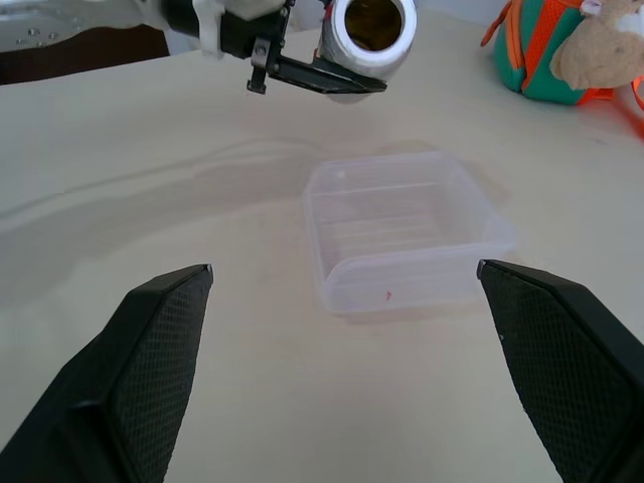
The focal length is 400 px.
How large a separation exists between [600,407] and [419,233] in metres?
0.228

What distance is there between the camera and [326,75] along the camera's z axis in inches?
10.41

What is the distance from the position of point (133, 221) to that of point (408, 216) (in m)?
0.214

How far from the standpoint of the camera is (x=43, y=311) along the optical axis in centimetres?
25.4

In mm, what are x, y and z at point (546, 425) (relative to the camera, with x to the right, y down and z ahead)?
(43, 35, 73)

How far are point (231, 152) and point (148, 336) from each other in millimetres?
340

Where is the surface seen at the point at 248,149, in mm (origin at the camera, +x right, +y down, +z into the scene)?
(-65, -84, 388)

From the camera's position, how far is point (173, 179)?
1.167 ft

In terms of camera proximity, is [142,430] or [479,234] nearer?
[142,430]

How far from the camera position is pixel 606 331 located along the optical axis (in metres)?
0.064

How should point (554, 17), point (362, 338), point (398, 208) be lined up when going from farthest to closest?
point (554, 17)
point (398, 208)
point (362, 338)

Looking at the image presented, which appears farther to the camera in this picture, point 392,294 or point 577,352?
point 392,294

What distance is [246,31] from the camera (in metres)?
0.247

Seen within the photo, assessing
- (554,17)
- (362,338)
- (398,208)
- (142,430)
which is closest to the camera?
(142,430)

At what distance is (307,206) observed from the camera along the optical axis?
12.47 inches

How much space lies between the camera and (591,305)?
0.228ft

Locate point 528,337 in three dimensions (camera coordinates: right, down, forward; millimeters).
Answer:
(43, 21, 79)

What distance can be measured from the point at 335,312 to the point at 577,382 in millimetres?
178

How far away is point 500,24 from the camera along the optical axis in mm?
525

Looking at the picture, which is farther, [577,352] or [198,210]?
[198,210]

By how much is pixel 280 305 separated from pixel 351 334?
0.157 ft

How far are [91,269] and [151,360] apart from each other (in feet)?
0.823

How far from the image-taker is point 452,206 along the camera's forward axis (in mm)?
304
